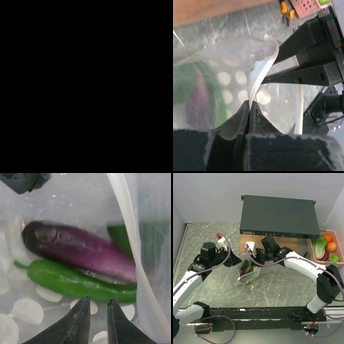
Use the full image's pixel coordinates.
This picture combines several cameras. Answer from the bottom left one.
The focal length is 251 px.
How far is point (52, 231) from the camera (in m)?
0.263
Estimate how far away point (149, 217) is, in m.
0.299
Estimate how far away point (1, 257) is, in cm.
29.6
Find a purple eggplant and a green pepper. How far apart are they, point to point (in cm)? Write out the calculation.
Purple eggplant: pixel (81, 250), depth ≈ 26.1 cm
Green pepper: pixel (77, 283), depth ≈ 26.5 cm
Offset in the image plane ≈ 3.5 cm
Depth offset = 26.5 - 26.1 = 0.4 cm
Distance = √(offset in the image plane² + depth offset²) = √(3.5² + 0.4²) = 3.5 cm
